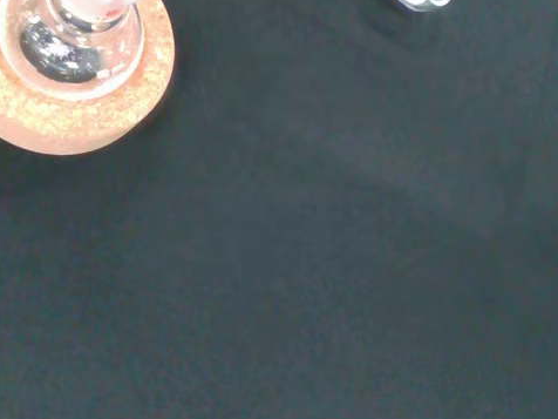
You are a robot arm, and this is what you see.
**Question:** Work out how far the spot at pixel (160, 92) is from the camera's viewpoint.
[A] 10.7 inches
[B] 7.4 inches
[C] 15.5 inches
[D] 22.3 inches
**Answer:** A

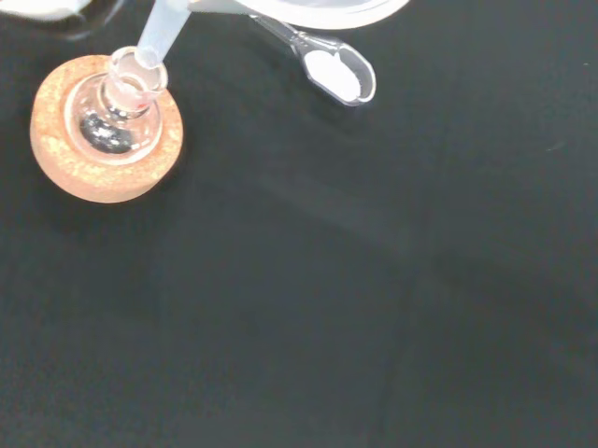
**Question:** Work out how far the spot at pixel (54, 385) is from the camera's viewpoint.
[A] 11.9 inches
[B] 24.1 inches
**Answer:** A

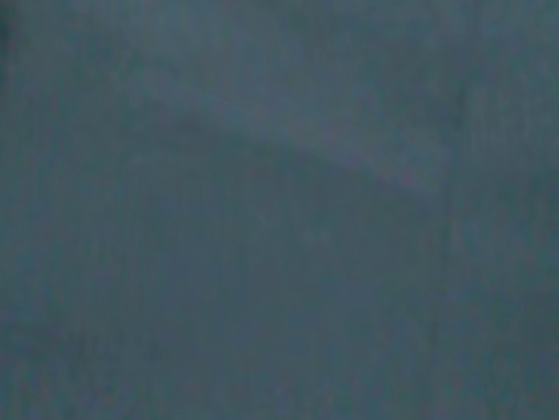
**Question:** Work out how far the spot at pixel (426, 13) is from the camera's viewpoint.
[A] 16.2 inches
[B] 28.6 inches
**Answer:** A

